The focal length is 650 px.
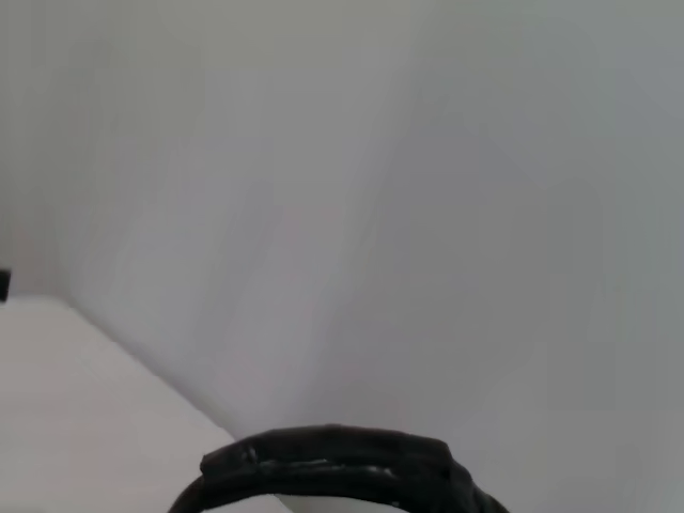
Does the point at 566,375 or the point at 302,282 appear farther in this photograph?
the point at 302,282

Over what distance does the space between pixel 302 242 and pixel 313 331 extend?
0.265ft

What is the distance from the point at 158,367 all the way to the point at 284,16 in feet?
1.340

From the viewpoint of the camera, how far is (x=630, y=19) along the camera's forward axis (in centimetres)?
38.6

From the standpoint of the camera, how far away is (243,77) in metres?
0.624

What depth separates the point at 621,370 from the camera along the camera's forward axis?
396 mm

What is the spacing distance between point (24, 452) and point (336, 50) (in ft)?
1.377

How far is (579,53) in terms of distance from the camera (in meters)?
0.406

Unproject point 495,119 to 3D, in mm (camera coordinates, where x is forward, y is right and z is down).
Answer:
(447, 100, -96)

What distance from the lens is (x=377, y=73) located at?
1.687ft

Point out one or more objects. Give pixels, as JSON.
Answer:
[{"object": "teapot", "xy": [337, 459]}]

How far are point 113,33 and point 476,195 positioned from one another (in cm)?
53.3

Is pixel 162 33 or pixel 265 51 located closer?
pixel 265 51

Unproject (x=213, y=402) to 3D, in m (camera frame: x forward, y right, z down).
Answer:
(0.676, -0.142, 0.150)

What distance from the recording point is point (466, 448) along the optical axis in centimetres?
47.2

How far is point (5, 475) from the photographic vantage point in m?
0.503

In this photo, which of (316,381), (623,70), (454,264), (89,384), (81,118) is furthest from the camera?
(81,118)

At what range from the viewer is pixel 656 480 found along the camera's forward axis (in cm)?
38.4
